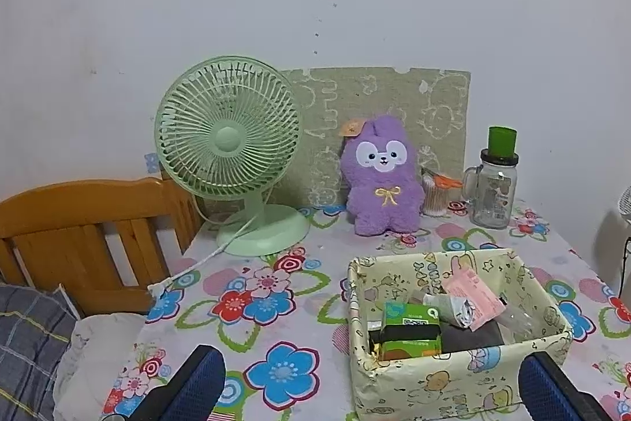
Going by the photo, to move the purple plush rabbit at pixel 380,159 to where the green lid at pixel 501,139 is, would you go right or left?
right
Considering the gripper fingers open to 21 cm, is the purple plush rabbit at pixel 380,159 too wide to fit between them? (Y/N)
N
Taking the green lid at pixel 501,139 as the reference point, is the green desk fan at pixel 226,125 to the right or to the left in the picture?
left
